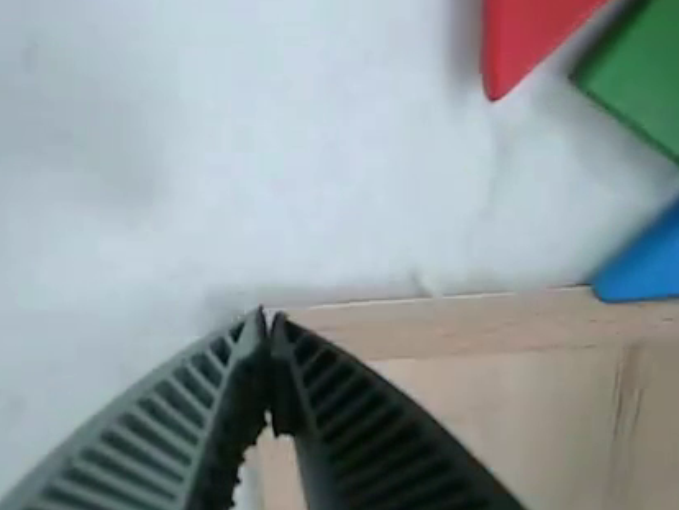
- For this image, determine the depth of the spot at [246, 292]. (Unit: meters)
- 0.164 metres
- Calculate the distance from the spot at [610, 307] to the spot at [351, 273]. (Unit: meters)
- 0.057 metres
- Please tell me the depth of the spot at [630, 422] as seen from the camera. (Unit: meters)
- 0.185 metres
- How far does the camera sit from the spot at [184, 145], in meters?
- 0.146 metres
- Which would the camera see as farther away: the spot at [610, 307] or the spot at [299, 346]?
- the spot at [610, 307]
- How far apart are the spot at [594, 277] and the spot at [246, 292] in real space, point to point, in meters?
- 0.076 metres
- If I'm looking through this camera, how far away is the spot at [351, 273], in meters?
- 0.162 metres
- The spot at [630, 422] and the spot at [299, 346]: distance, in meters?
- 0.102 metres
